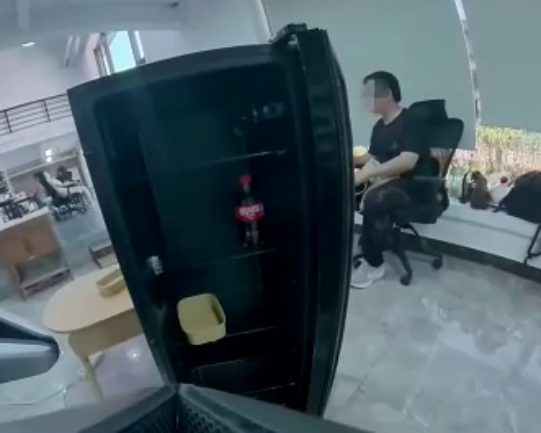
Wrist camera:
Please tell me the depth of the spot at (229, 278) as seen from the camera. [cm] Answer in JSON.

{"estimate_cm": 74.6}

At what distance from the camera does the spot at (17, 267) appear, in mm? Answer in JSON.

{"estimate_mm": 1464}

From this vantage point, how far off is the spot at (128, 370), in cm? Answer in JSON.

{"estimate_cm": 88.1}

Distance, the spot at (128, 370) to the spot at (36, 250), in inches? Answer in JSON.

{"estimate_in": 67.1}

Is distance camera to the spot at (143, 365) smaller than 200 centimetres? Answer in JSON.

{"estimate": true}

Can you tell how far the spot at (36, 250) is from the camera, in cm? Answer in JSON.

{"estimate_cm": 158.6}

